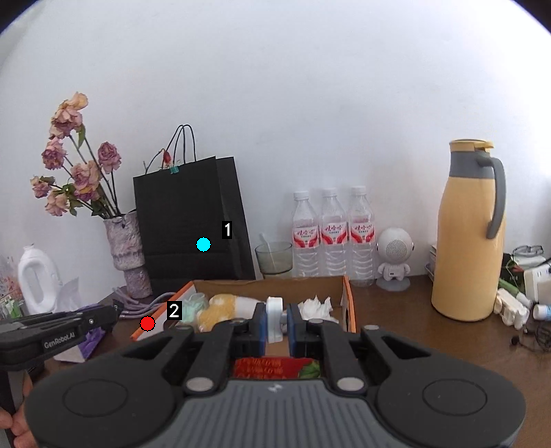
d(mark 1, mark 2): 8.6 in
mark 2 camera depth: 14.8 in
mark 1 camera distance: 21.2 in
